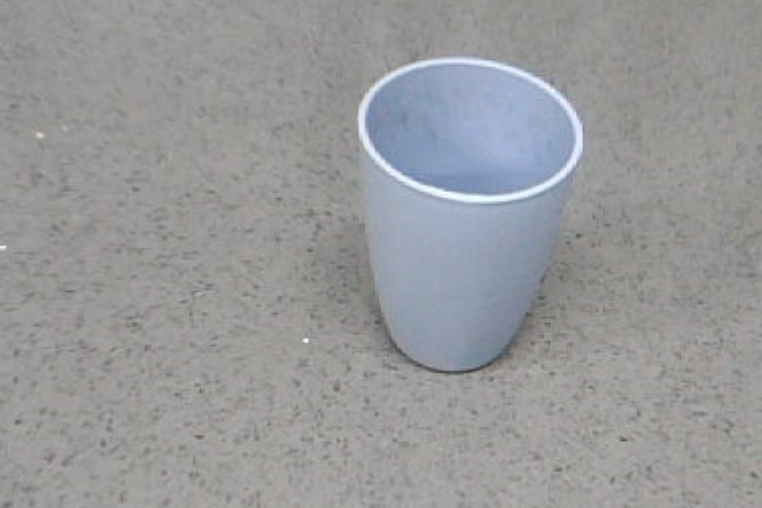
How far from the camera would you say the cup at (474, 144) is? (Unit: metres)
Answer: About 0.389 m.
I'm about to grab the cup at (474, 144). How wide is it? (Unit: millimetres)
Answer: Maybe 68 mm.
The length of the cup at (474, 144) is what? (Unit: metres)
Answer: Probably 0.117 m.
